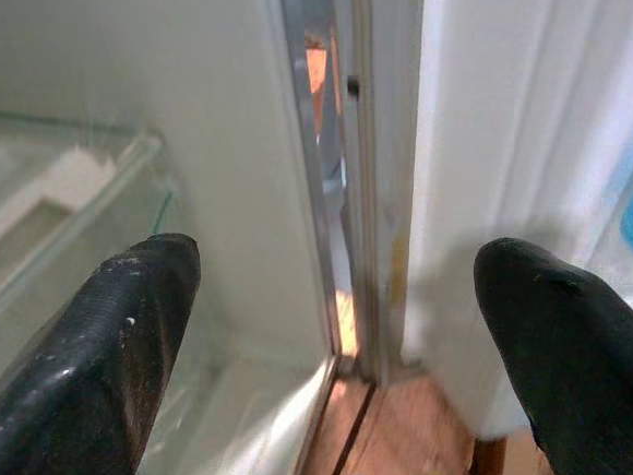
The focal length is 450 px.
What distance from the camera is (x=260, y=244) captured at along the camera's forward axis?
259 mm

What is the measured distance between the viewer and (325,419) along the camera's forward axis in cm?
37.4

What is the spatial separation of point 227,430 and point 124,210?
0.625 feet

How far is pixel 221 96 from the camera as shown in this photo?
0.631 ft

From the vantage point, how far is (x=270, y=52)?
0.173 m

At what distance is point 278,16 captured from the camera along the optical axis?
162 mm

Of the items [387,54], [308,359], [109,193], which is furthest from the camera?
[308,359]

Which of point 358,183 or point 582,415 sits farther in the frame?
point 358,183

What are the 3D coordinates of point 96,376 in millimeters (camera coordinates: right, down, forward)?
(-29, 18, 58)

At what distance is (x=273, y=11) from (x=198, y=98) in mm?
55

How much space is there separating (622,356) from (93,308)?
7.5 cm

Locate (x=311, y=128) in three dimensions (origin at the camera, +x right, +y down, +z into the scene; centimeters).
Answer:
(-0.2, -4.9, 19.7)

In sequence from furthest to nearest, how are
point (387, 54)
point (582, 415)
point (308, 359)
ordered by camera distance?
point (308, 359)
point (387, 54)
point (582, 415)

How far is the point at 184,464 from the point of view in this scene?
310 mm

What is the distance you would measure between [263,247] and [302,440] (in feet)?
0.513

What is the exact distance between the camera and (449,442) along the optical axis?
1.177 ft

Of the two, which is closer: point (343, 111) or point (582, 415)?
point (582, 415)

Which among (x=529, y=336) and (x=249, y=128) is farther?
(x=249, y=128)

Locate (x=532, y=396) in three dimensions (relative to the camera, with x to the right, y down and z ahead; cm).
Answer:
(3.9, 2.9, 8.1)

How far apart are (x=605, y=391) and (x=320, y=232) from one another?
7.35 inches

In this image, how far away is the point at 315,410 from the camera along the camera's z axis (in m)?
0.339

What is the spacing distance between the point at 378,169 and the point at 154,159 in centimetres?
11.4

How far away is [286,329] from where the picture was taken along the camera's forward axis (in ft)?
1.046
